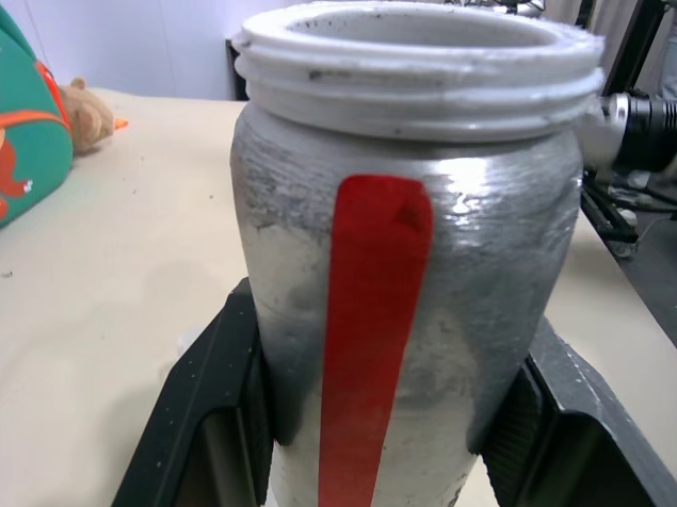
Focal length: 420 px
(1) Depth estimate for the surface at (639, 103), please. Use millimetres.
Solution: about 313 mm
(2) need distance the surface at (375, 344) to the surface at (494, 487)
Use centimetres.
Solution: about 4 cm
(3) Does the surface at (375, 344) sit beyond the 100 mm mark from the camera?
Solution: no
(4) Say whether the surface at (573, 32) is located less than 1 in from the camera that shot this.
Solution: no
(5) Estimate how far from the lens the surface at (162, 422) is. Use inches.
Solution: about 2 in
